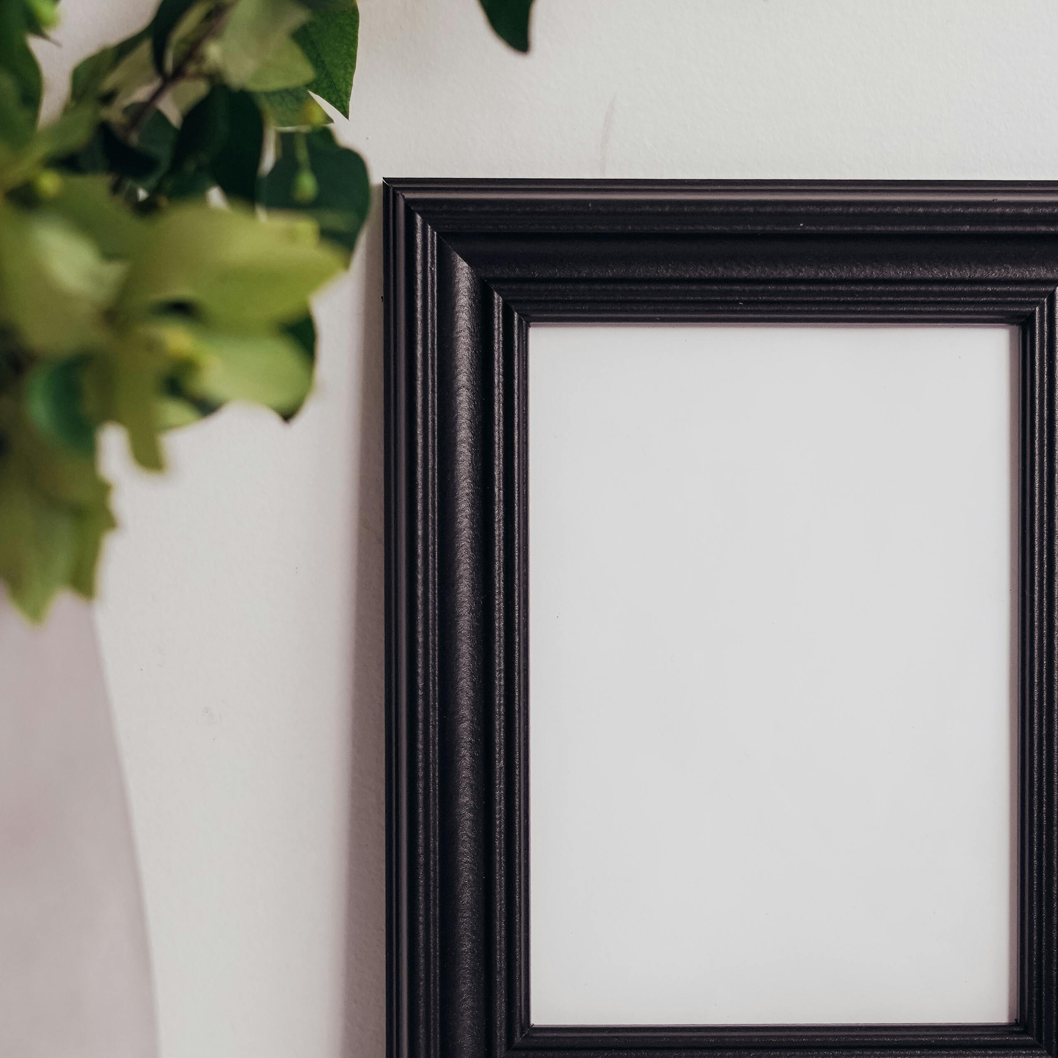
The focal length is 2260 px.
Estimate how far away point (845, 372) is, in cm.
50.4
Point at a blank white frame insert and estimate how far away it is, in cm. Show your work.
Pixel: (771, 673)
Endpoints: (771, 324), (776, 1026)
Apparent size = √((776 - 771)² + (1026 - 324)²) = 702 px
Real size ≈ 15.7 cm
Depth = focal length · real size / apparent size = 2260 · 15.7 / 702 = 50.5 cm
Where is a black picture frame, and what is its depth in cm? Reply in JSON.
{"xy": [1057, 695], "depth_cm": 50.3}
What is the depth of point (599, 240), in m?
0.498
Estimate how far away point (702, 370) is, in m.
0.504
